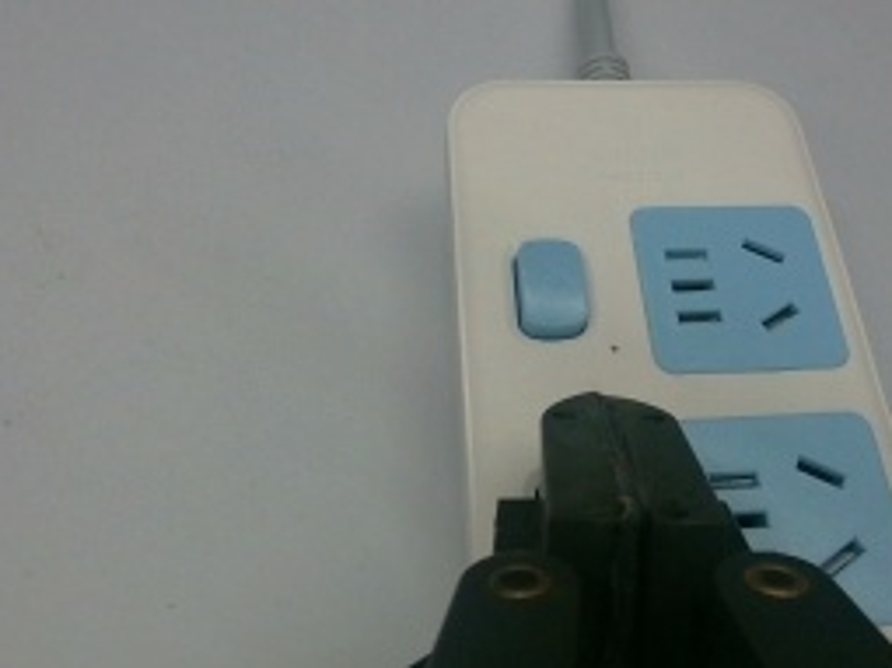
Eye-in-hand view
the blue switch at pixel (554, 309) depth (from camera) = 124 mm
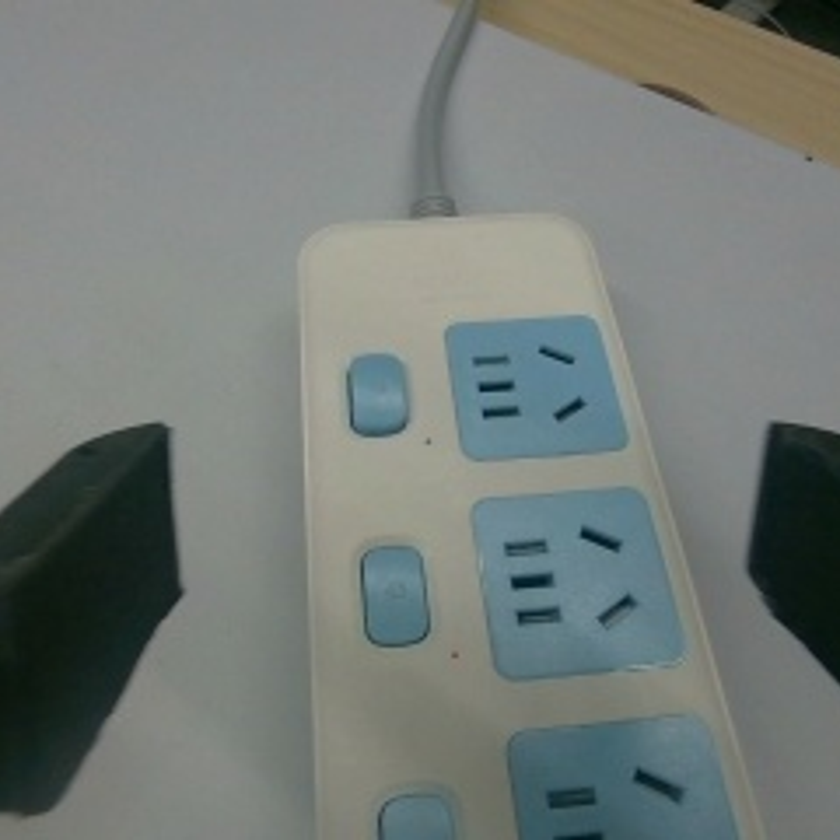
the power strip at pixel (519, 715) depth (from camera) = 126 mm
